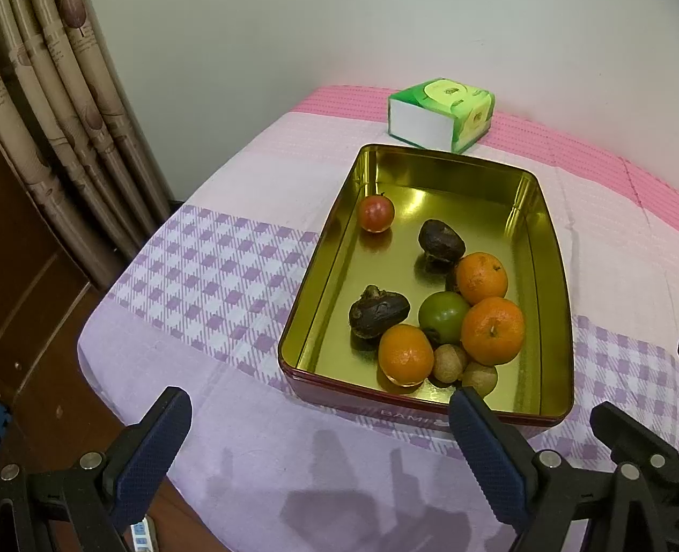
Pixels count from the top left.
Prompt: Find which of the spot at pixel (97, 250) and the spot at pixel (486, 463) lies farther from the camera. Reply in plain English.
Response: The more distant is the spot at pixel (97, 250).

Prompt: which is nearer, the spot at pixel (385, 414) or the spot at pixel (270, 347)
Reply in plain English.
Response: The closer one is the spot at pixel (385, 414).

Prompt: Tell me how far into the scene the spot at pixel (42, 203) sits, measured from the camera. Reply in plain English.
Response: Roughly 0.612 m.

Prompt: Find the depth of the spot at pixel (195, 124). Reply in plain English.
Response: The spot at pixel (195, 124) sits about 0.766 m away.

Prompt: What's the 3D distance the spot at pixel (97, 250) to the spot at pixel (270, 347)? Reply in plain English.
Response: Roughly 0.953 m in a straight line.

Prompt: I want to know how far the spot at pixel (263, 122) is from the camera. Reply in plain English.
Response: Approximately 0.696 m.

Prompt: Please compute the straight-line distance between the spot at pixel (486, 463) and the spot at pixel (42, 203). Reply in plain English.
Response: Somewhere around 1.037 m.

